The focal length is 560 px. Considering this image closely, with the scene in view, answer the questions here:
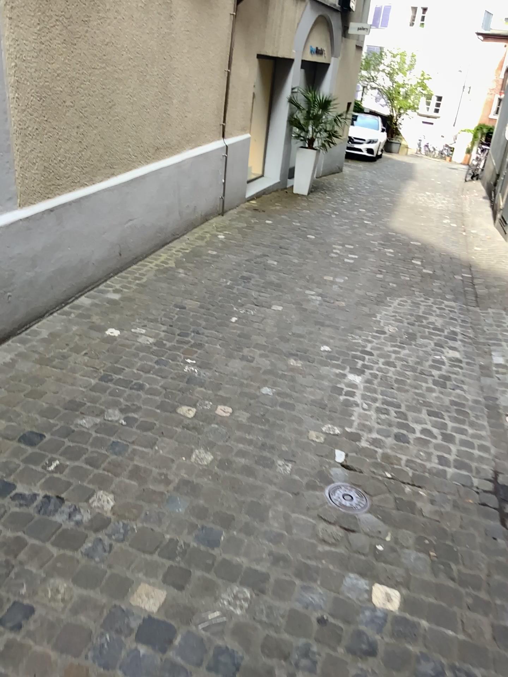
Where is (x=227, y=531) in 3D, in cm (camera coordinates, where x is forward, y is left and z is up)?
(205, 9, -73)

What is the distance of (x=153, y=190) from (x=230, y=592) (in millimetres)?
3554

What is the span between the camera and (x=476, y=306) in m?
4.78

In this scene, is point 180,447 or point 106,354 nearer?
point 180,447

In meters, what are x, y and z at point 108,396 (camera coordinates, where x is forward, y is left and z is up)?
(2.76, 0.71, -0.32)

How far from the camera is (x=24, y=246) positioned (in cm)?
307

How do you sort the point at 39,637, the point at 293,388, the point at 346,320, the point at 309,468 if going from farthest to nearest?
the point at 346,320 → the point at 293,388 → the point at 309,468 → the point at 39,637

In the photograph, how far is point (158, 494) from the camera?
2.18 metres

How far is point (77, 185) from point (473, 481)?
279 cm

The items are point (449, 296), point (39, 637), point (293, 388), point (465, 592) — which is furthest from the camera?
point (449, 296)

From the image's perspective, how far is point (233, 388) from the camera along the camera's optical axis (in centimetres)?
301

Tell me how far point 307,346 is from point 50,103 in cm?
205

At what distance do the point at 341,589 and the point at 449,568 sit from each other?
44 centimetres

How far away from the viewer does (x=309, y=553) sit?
2012mm

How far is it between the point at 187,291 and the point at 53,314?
1.07m

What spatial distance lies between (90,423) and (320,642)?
137 cm

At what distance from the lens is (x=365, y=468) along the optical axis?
8.27ft

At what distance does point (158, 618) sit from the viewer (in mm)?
1678

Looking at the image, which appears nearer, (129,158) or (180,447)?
(180,447)

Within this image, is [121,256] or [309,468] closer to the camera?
[309,468]

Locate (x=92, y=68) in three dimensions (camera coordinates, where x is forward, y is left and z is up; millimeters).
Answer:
(3443, 983, 1608)

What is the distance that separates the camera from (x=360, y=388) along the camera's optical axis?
125 inches

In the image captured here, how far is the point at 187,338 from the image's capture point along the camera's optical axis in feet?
11.4
